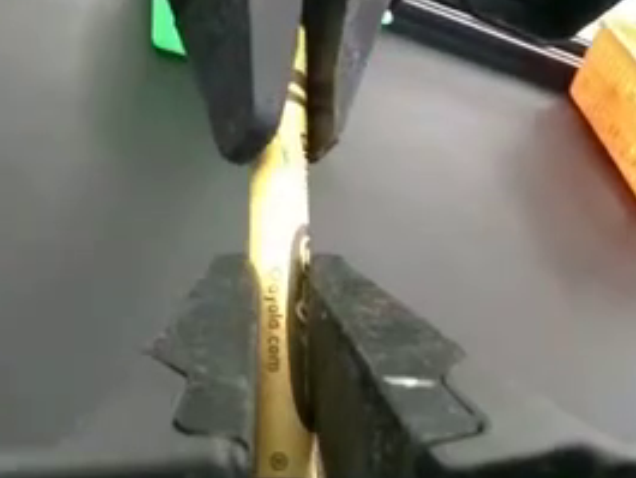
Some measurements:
depth of the spot at pixel column 411, row 243
Answer in m.
Answer: 0.344 m
Along the viewing direction, how far away is the spot at pixel column 579, row 306? Answer in m.
Answer: 0.365 m
Give me the range from the camera to the spot at pixel column 416, row 464. Answer in m.
Answer: 0.075 m
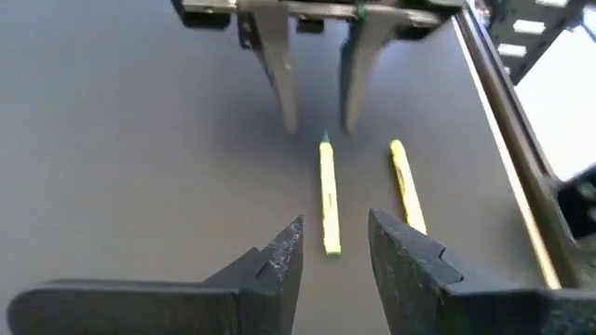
depth of the spot at pixel column 201, row 105
Answer in m.
Answer: 0.244 m
Along the viewing direction, how far away is the spot at pixel column 280, row 32? Answer in m.
Answer: 0.170 m
Give me the range from the camera to the spot at pixel column 173, row 158. Answer in m.
Answer: 0.212 m
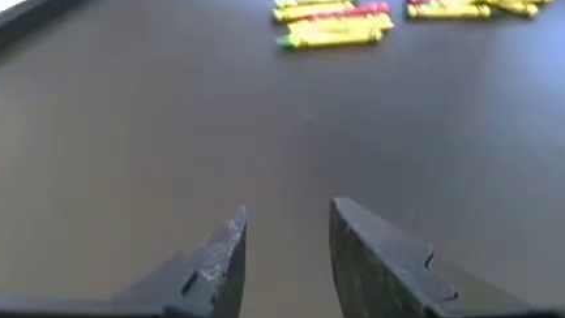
depth of the spot at pixel column 98, row 77
Answer in m.
Answer: 0.297 m
Along the viewing direction, how far away is the spot at pixel column 22, row 246? Answer in m.
Answer: 0.192 m
Give me the range from the camera to the spot at pixel column 519, row 151. Answer in m.
Answer: 0.276 m
